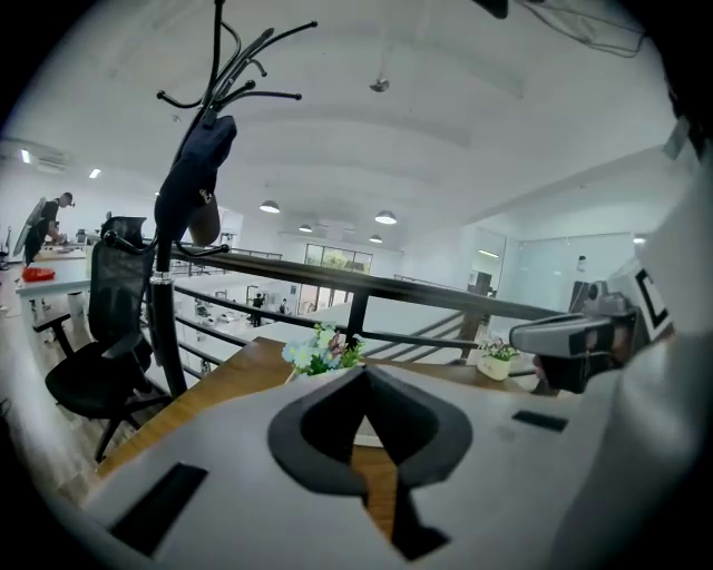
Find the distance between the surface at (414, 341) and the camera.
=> Approximately 0.669 metres
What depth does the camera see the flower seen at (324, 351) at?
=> Approximately 0.285 metres
